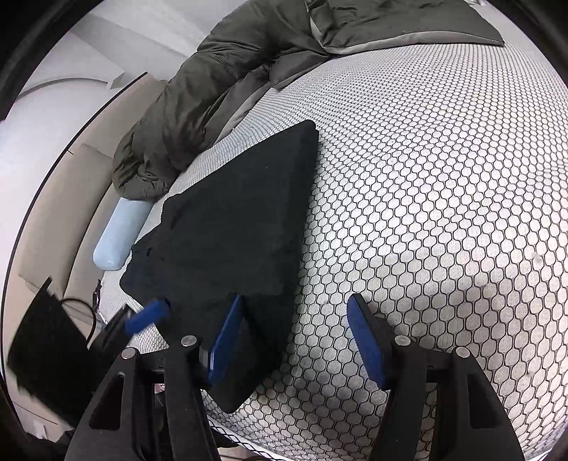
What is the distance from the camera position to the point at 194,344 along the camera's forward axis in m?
0.07

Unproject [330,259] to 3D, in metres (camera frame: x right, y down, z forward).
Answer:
(0.032, 0.012, 0.173)

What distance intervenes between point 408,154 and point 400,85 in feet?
0.48

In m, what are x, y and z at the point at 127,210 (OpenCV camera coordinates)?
(-0.682, -0.138, 0.725)

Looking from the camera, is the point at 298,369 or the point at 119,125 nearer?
the point at 298,369

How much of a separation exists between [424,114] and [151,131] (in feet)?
2.46

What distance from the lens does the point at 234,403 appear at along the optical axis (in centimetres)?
12.7

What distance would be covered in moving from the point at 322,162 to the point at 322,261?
118mm

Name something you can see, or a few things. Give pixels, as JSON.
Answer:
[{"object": "folded pants", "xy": [234, 226]}]

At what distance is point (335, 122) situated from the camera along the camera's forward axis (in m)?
0.25

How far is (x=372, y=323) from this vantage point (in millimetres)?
86

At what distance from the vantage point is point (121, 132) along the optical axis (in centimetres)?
101.5

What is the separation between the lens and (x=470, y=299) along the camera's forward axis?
96 millimetres

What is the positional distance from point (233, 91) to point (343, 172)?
1.766 feet

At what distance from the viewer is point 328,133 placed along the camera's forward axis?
0.25m

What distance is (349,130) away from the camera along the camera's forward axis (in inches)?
8.98

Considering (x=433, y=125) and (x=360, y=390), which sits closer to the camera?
(x=360, y=390)
